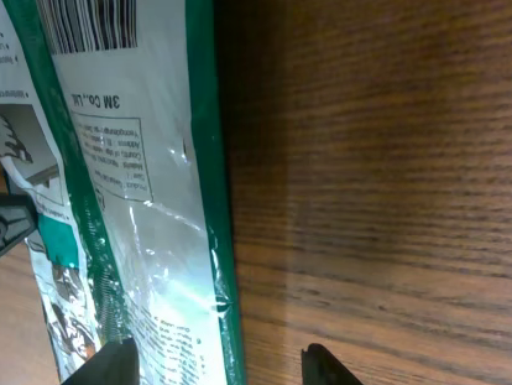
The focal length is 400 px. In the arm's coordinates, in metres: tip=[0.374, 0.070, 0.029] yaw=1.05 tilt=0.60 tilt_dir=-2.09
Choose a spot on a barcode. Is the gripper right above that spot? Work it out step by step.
Barcode: pixel (88, 22)
Spot straight below the gripper: (281, 289)
Gap right in the picture ≈ -0.049 m
Gap up in the picture ≈ 0.075 m
Picture right, in the arm's axes = (cos(yaw), sin(yaw)) = (cos(1.05), sin(1.05)) = (0.498, 0.867)
Picture up, in the arm's axes = (-sin(yaw), cos(yaw)) = (-0.867, 0.498)
Move = gap right · picture right + gap up · picture up = -0.049 · (0.498, 0.867) + 0.075 · (-0.867, 0.498) = (-0.089, -0.005) m
New position = tip + move = (0.374, 0.070) + (-0.089, -0.005) = (0.285, 0.065) m
Length of the move = √((-0.089)² + (-0.005)²) = 0.089 m
Lined up (within 0.02 m)? 0.089 ≥ 0.02, so no
